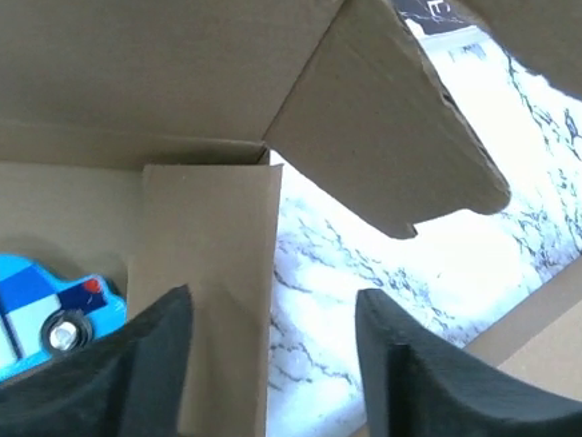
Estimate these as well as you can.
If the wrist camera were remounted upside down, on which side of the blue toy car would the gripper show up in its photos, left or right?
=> left
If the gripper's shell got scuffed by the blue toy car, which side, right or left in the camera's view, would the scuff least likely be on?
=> right
